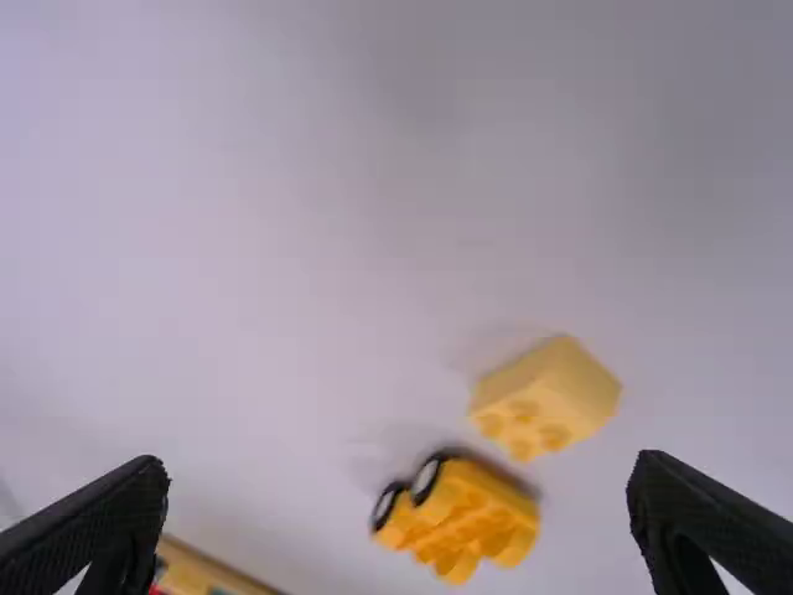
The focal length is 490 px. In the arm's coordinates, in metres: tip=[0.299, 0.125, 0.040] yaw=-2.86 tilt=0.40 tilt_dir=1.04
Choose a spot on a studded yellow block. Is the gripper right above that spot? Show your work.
Studded yellow block: pixel (545, 398)
Where the gripper would land: (476, 246)
Error right in the picture ≈ 0.030 m
Error up in the picture ≈ -0.042 m
Picture right, in the arm's axes = (cos(yaw), sin(yaw)) = (cos(-2.86), sin(-2.86)) = (-0.961, -0.278)
Picture up, in the arm's axes = (-sin(yaw), cos(yaw)) = (0.278, -0.961)
Move = error right * picture right + error up * picture up = 0.030 * (-0.961, -0.278) + (-0.042) * (0.278, -0.961) = (-0.041, 0.032) m
New position = tip + move = (0.299, 0.125) + (-0.041, 0.032) = (0.258, 0.157) m
Distance to move = sqrt((-0.041)^2 + 0.032^2) = 0.052 m
Lined up (within 0.02 m)? 0.052 >= 0.02, so no
